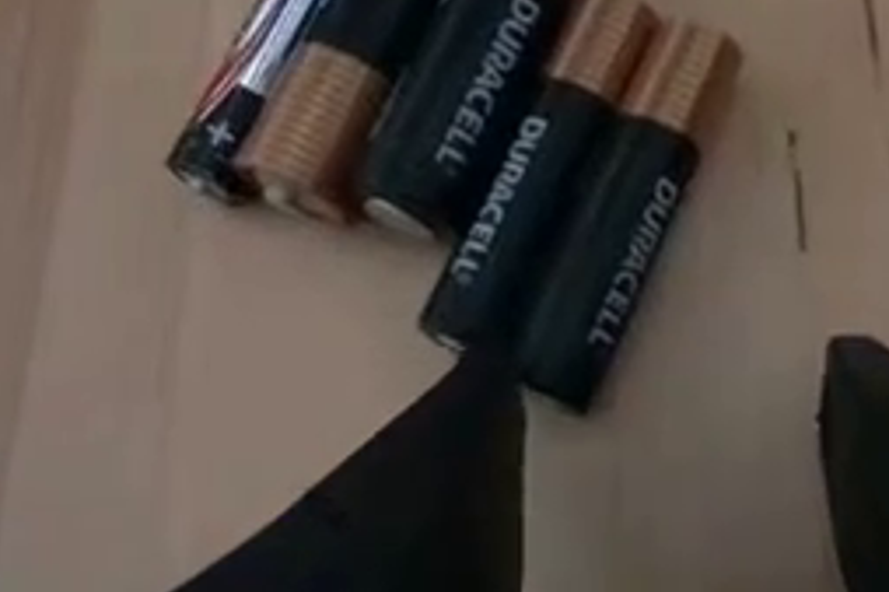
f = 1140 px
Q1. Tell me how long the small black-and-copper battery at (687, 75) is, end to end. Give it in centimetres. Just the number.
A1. 4.2

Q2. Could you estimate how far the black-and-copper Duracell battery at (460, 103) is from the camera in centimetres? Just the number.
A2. 12.1

